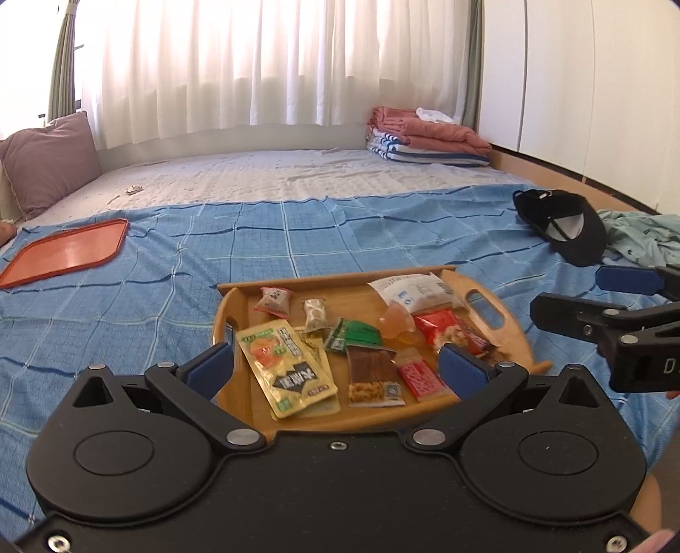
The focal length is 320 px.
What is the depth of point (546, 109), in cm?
102.9
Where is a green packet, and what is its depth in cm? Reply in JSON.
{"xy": [348, 331], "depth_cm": 35.2}
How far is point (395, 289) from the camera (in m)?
0.427
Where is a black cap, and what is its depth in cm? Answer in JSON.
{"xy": [563, 218], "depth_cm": 71.4}
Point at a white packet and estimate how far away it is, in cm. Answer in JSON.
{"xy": [419, 292], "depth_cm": 40.9}
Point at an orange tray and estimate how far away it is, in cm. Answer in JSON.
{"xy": [88, 246], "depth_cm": 55.4}
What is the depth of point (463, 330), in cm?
33.3
